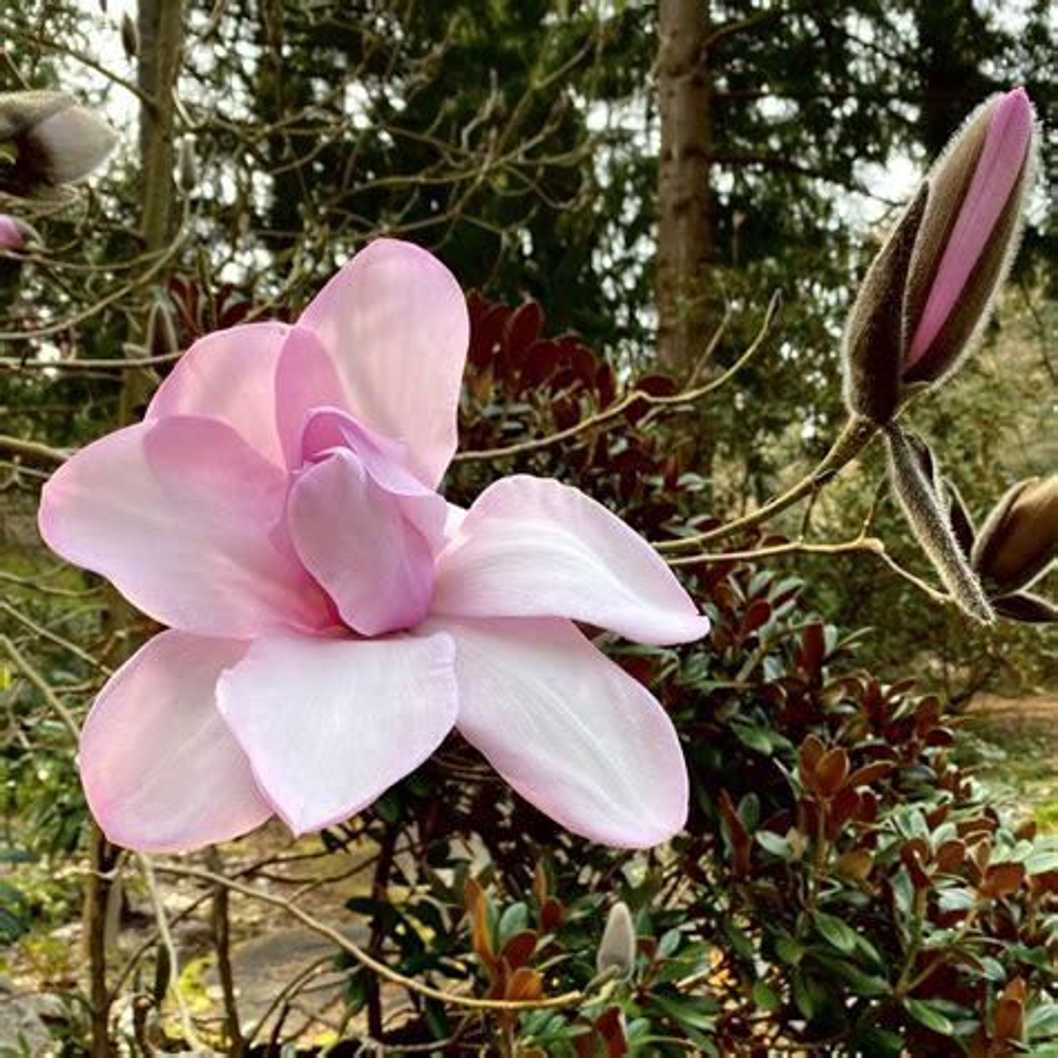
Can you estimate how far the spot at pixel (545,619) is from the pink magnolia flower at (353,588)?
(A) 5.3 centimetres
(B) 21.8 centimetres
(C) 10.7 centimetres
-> A
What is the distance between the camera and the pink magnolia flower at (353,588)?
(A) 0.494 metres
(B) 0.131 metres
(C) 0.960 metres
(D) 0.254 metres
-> A
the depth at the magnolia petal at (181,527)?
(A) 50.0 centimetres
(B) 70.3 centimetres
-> A
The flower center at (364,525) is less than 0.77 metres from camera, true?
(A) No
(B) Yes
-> B
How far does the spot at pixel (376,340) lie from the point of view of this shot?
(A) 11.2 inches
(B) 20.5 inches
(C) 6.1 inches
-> B
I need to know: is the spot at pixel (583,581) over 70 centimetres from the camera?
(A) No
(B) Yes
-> A
